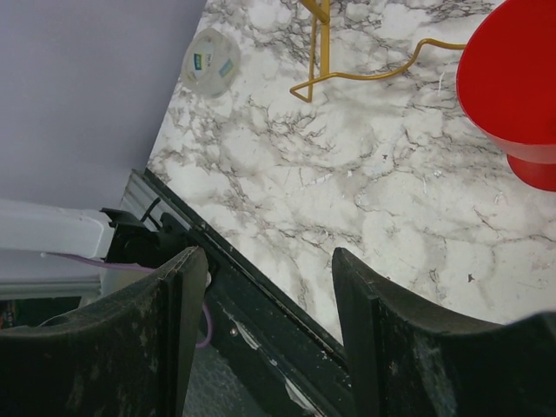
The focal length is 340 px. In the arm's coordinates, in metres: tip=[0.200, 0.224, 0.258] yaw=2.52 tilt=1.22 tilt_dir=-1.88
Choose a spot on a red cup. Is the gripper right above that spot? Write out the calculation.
Red cup: pixel (506, 69)
Spot straight below the gripper: (440, 274)
Error right in the image ≈ 0.091 m
Error up in the image ≈ 0.107 m
Image right, in the arm's axes = (cos(yaw), sin(yaw)) = (cos(2.52), sin(2.52)) = (-0.813, 0.582)
Image up, in the arm's axes = (-sin(yaw), cos(yaw)) = (-0.582, -0.813)
Move = error right × image right + error up × image up = 0.091 × (-0.813, 0.582) + 0.107 × (-0.582, -0.813) = (-0.136, -0.034) m
Goal = tip + move = (0.200, 0.224) + (-0.136, -0.034) = (0.064, 0.190) m
Distance to move = √((-0.136)² + (-0.034)²) = 0.140 m
Lined up (within 0.02 m)? 0.140 ≥ 0.02, so no
